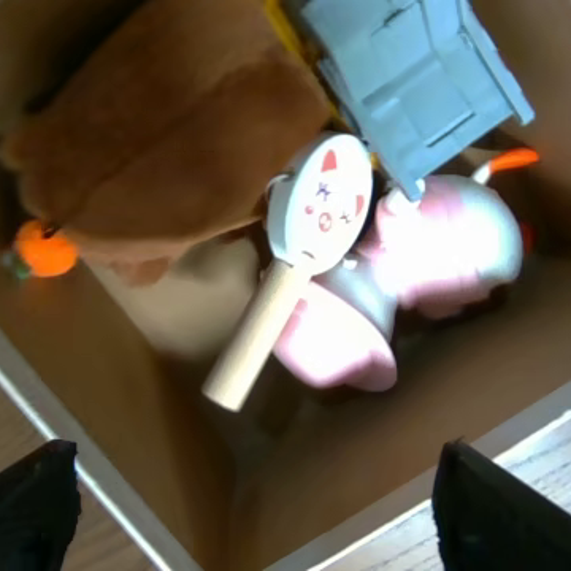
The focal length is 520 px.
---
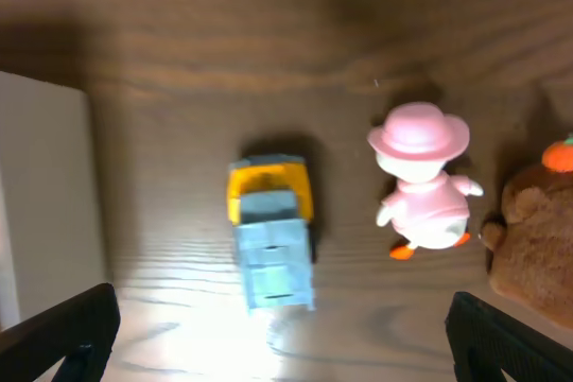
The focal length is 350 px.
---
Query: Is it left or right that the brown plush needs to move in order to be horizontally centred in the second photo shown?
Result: left
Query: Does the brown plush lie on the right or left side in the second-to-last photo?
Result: left
